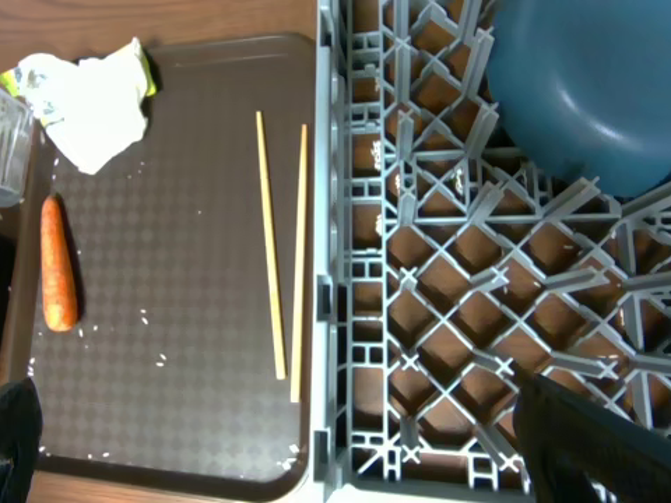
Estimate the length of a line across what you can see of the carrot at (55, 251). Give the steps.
True size ~ 13.5 cm
Edge pixels: (51, 196), (62, 329)
Apparent size = sqrt((62 - 51)**2 + (329 - 196)**2) = 133 px
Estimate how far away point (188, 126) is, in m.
0.438
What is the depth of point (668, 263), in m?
0.310
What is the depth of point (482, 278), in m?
0.312
